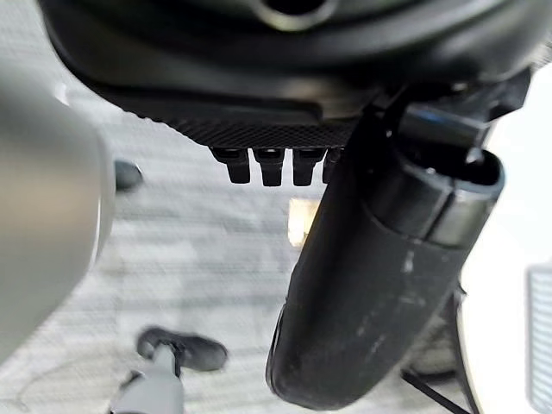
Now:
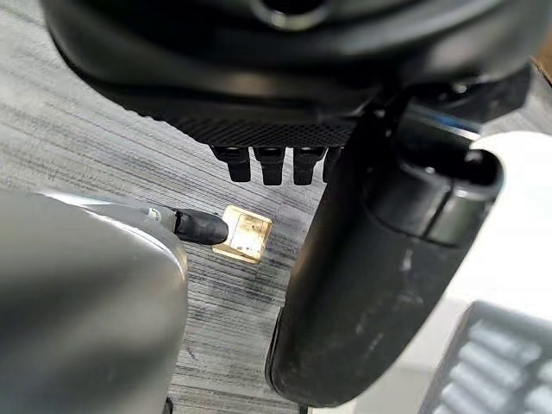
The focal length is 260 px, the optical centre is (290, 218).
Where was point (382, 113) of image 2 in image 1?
on the gripper
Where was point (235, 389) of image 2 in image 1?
hidden
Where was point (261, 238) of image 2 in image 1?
hidden
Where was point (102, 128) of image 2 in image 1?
[180, 168]
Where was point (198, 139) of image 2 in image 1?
on the gripper
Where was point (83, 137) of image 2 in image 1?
[168, 181]
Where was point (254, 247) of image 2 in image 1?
hidden
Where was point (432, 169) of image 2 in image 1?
on the gripper
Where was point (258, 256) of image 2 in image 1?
hidden
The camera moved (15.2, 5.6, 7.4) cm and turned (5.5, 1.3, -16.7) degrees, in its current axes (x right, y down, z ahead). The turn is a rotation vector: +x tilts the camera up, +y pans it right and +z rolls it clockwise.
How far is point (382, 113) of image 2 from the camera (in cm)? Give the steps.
Match in image 1: it moves with the camera, so can't triangulate
Depth by eye: about 5.1 cm
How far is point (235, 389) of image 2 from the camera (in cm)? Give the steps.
Match in image 1: hidden, so can't triangulate
Depth by eye: about 58.4 cm
